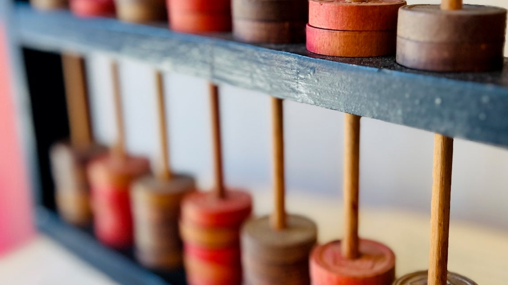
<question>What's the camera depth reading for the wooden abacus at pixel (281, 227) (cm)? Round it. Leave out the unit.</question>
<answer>34</answer>
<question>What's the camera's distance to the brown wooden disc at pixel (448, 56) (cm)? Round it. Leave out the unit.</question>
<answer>24</answer>
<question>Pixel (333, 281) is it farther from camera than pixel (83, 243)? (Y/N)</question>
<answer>N</answer>
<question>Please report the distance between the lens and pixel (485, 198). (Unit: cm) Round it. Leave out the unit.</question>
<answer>44</answer>
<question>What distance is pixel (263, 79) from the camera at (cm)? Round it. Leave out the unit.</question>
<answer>28</answer>
